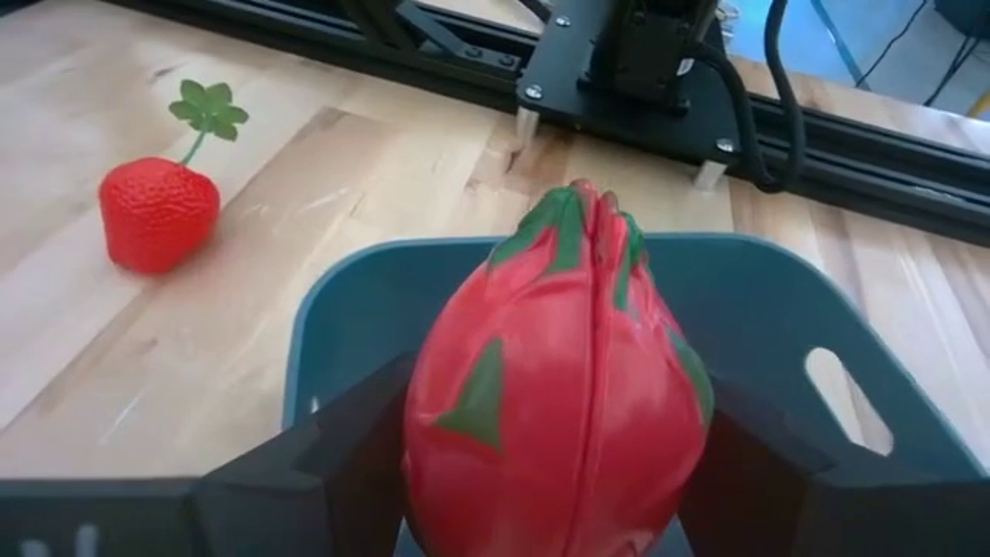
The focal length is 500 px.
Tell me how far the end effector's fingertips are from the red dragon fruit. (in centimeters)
4.3 cm

